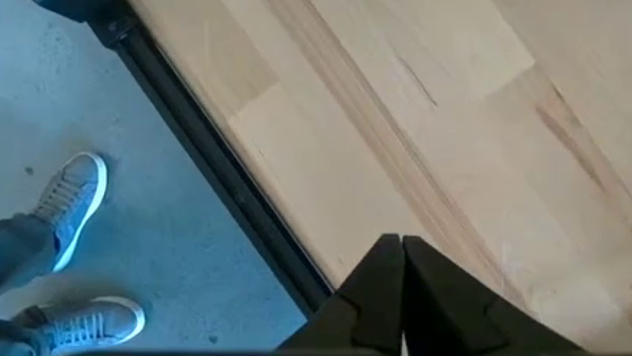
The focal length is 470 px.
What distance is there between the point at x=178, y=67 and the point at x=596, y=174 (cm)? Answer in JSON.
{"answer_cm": 28.2}
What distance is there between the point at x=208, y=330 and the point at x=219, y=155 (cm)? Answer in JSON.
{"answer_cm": 99.8}
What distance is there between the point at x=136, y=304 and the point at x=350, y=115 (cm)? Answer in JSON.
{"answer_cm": 110.4}
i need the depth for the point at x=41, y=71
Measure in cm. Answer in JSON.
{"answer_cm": 124.0}
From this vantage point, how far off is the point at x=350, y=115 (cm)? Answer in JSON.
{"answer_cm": 30.6}
